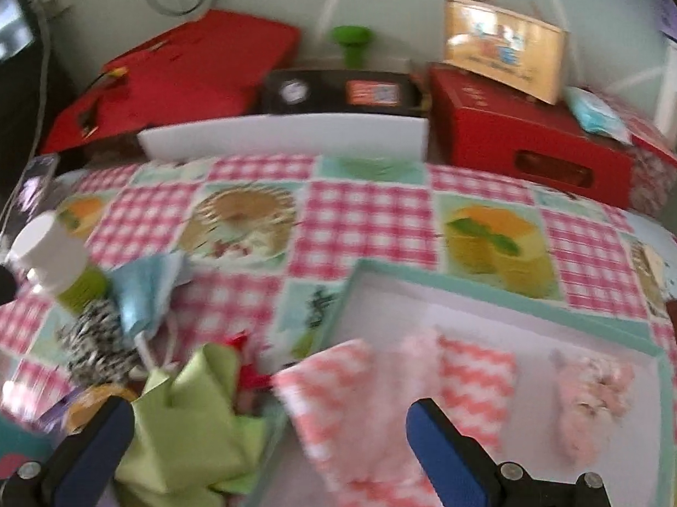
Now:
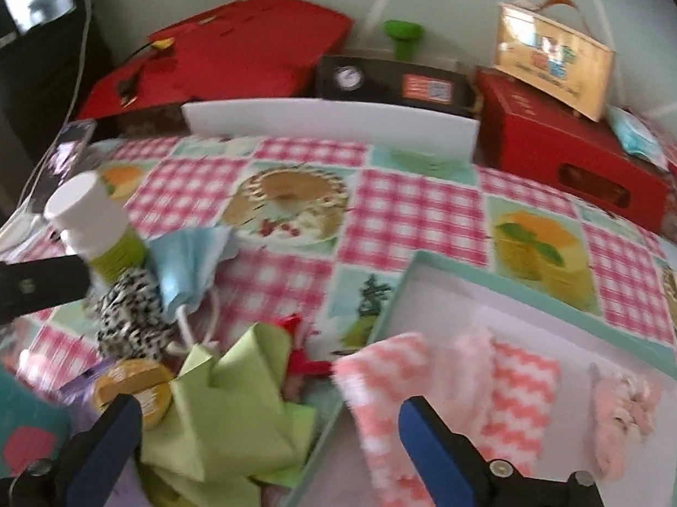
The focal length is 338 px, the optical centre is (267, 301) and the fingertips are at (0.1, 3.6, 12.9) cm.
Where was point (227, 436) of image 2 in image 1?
[184, 451]
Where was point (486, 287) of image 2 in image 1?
[433, 287]
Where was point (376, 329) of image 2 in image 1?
[319, 340]
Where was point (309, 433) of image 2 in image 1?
[259, 444]
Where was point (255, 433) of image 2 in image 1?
[209, 446]
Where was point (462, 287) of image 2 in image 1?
[408, 289]
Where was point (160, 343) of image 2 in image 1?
[124, 368]
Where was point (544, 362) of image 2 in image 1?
[498, 356]
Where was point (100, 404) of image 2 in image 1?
[73, 429]
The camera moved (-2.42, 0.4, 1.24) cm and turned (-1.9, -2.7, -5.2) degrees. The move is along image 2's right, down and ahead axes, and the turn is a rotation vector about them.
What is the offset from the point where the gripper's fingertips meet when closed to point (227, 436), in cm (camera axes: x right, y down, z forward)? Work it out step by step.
In image 1: (184, 451)
Lens distortion: too large to triangulate
Depth ≈ 15.8 cm
Right of the camera ≈ -2.0 cm
Down from the camera ≈ 6.7 cm
Offset = (right, down, depth) − fingertips = (-2.0, 6.7, 15.8) − (0.1, 3.6, 12.9) = (-2.1, 3.1, 2.9) cm
Between the fingers? no
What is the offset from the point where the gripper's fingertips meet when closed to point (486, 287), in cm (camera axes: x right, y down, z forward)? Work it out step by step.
In image 1: (433, 287)
Lens distortion: too large to triangulate
Depth ≈ 19.4 cm
Right of the camera ≈ 14.9 cm
Down from the camera ≈ -1.0 cm
Offset = (right, down, depth) − fingertips = (14.9, -1.0, 19.4) − (0.1, 3.6, 12.9) = (14.8, -4.6, 6.5) cm
Between the fingers? no
